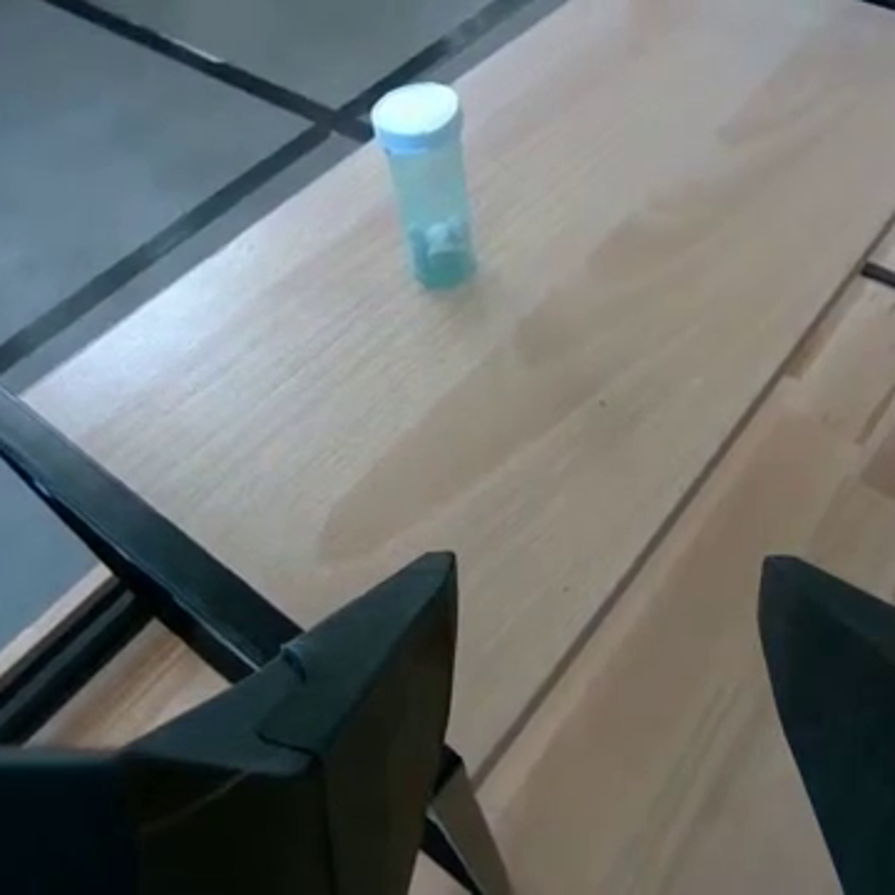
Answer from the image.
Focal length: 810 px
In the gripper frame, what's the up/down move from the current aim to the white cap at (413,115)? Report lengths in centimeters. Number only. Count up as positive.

+6.9

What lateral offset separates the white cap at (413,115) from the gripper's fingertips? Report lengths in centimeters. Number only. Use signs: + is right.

-5.1

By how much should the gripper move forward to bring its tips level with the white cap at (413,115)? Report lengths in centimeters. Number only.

16.1

